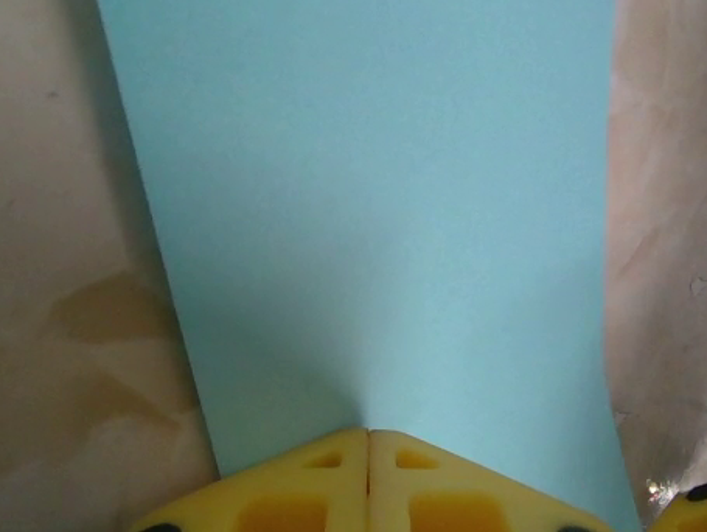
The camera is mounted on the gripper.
<question>Depth to the sheet at pixel (x=373, y=140), please.</question>
<answer>roughly 8.3 cm</answer>
<question>Tell me whether pixel (x=407, y=92) is closer to the camera than pixel (x=67, y=313). Write 1 for yes and 0 for no.</question>
<answer>0</answer>
<question>Is the distance from the camera to pixel (x=484, y=16) smaller than the distance from the camera to pixel (x=700, y=473)? Write 1 for yes and 0 for no.</question>
<answer>1</answer>
<question>what depth is pixel (x=272, y=386) at</question>
<answer>roughly 8.1 cm</answer>
